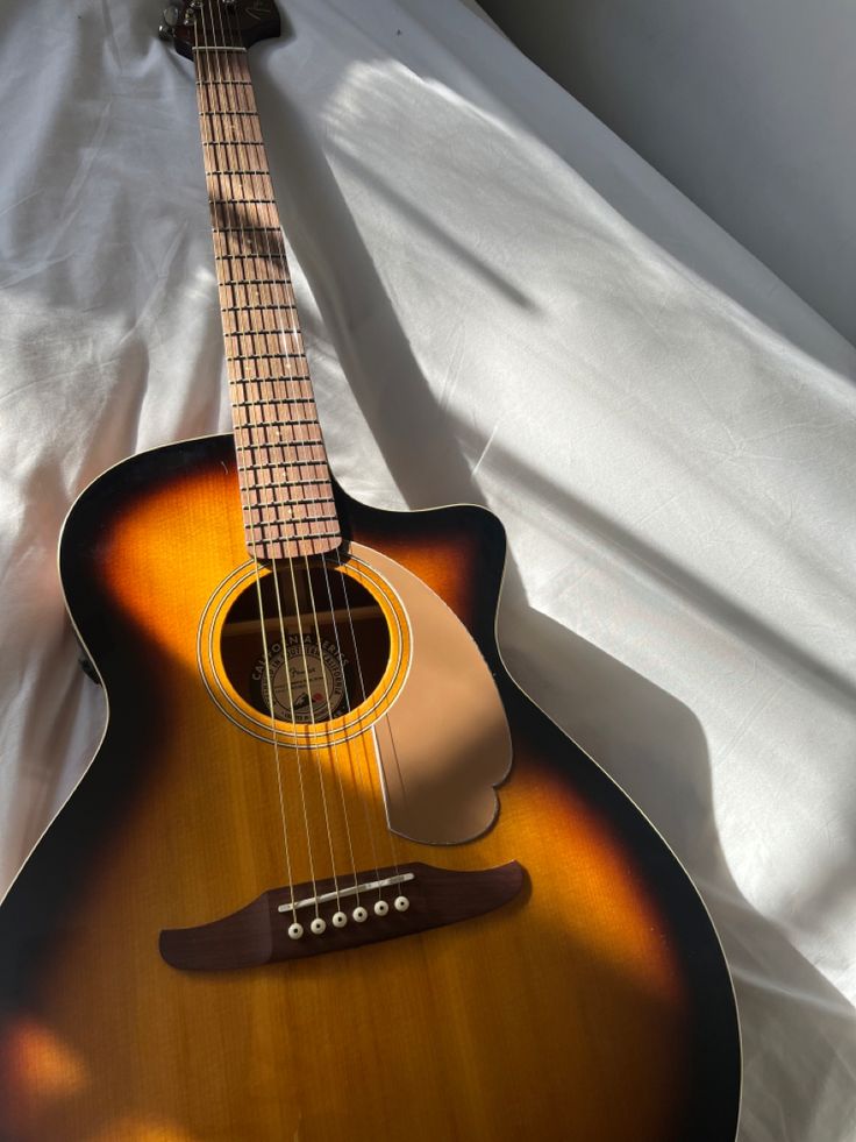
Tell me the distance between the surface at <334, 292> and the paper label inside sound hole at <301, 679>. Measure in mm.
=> Roughly 396 millimeters.
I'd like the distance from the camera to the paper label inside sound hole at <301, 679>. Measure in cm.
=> Roughly 89.6 centimeters.
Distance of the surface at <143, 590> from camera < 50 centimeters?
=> No.
